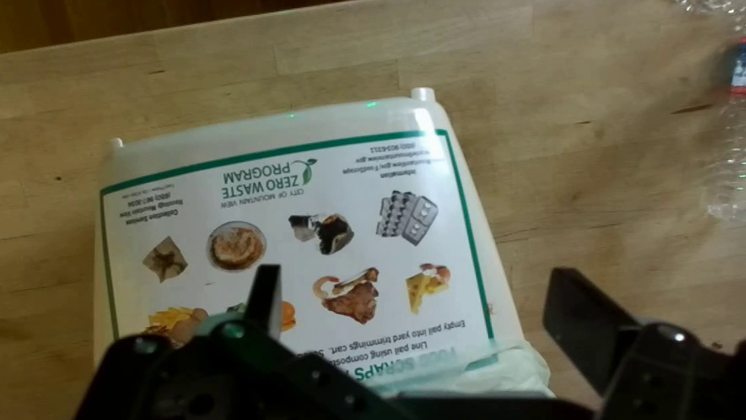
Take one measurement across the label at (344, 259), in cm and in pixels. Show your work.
Actual size ≈ 19.2 cm
Edge pixels: (109, 303), (472, 236)
Apparent size = √((472 - 109)² + (303 - 236)²) = 369 px
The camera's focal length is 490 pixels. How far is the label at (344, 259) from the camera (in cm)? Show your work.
Distance from the camera = focal length × actual size / apparent size = 490 × 19.2 / 369 = 25.5 cm
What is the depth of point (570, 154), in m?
0.41
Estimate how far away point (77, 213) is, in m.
0.41
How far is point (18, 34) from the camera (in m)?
1.17
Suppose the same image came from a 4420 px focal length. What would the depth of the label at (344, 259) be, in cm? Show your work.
Distance from the camera = focal length × actual size / apparent size = 4420 × 19.2 / 369 = 230.0 cm
